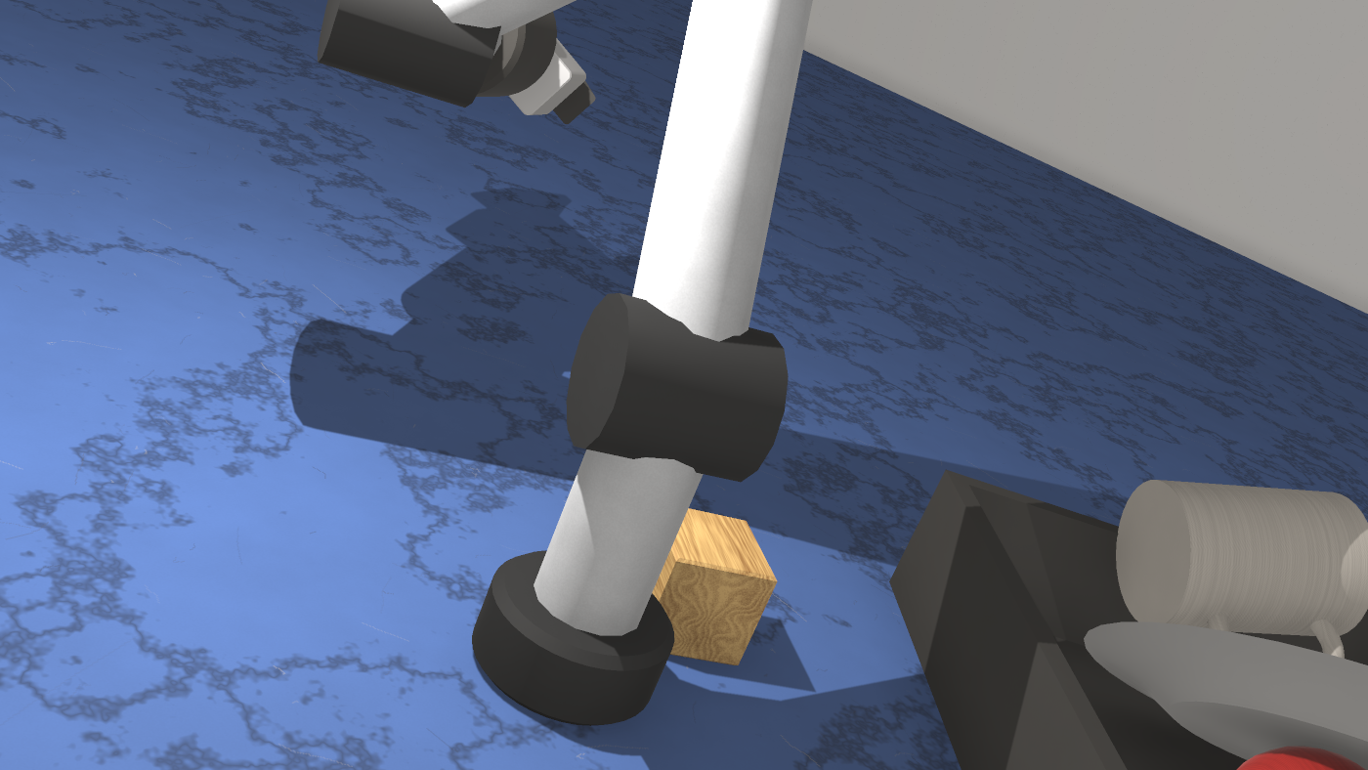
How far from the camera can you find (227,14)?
54.39 inches

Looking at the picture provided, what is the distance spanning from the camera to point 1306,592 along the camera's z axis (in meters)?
0.68

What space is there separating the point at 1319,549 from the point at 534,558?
401 millimetres

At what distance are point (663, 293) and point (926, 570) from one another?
0.29 m

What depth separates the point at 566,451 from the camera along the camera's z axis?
29.69 inches

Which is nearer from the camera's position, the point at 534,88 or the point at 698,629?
the point at 698,629

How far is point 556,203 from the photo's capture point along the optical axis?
1201mm

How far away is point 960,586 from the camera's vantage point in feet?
2.20

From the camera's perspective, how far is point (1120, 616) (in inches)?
30.08

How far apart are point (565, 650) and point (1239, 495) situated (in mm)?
379

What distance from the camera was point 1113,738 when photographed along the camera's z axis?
68.4 centimetres

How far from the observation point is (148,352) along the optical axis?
0.68 meters

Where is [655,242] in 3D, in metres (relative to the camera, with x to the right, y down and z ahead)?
(-0.011, -0.054, 0.509)

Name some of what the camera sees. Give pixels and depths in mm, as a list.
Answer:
- mug (1244,559): 672 mm

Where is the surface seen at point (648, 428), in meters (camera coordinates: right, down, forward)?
(-0.013, 0.016, 0.489)

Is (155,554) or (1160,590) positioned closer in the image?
(155,554)

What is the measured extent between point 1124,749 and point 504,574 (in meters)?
0.34
